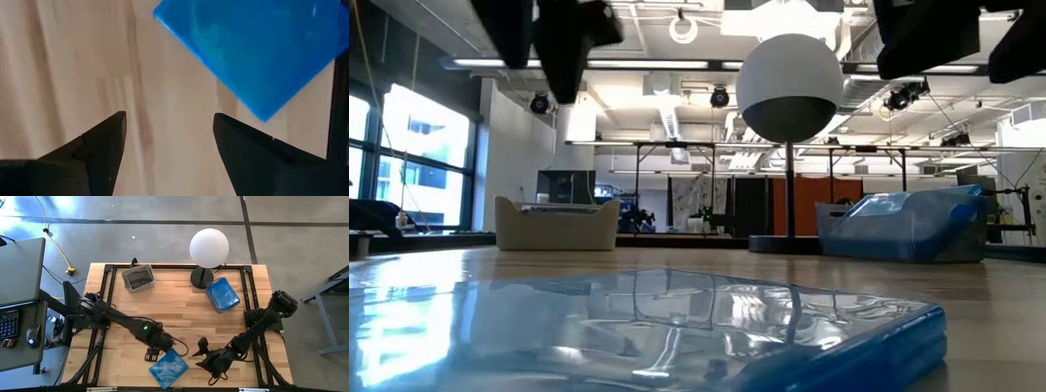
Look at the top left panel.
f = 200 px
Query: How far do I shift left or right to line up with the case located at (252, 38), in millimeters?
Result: 98 millimeters to the right
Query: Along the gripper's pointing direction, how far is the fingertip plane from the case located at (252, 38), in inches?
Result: Around 5.2 inches
